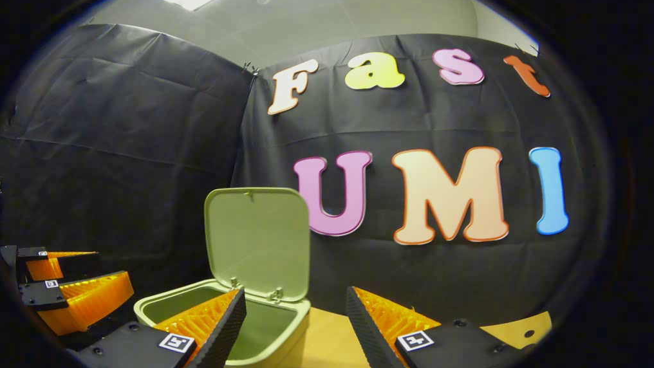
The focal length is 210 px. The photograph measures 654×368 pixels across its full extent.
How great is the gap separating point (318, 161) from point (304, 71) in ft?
1.890

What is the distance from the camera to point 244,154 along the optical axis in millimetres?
997

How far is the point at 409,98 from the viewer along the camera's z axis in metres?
0.665

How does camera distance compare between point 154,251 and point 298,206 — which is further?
point 154,251

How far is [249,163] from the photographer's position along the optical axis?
0.968m

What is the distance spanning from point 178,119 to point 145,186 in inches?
14.52

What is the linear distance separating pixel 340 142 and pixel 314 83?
0.386 m

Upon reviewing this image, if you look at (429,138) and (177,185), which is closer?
(429,138)

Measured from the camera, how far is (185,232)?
75.5cm

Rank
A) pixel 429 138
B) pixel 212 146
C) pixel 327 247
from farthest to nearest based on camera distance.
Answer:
pixel 212 146, pixel 327 247, pixel 429 138

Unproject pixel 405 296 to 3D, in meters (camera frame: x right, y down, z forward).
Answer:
(0.257, 0.373, 0.532)

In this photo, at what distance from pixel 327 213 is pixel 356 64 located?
73.2cm

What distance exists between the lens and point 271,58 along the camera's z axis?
3.732 ft

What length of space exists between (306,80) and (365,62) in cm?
29.7

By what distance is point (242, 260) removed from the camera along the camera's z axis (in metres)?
0.316

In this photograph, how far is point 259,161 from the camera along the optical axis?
0.936 m

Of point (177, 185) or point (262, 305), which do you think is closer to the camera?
point (262, 305)

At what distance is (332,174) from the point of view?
744 mm

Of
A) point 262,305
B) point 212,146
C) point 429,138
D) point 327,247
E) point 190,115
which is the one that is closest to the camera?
point 262,305

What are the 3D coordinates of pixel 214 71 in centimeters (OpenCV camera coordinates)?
(-55.3, -72.0, 87.5)

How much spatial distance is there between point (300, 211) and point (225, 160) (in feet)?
2.771

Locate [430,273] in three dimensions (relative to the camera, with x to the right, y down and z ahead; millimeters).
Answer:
(317, 277, 516)

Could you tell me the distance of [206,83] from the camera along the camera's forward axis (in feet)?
2.777
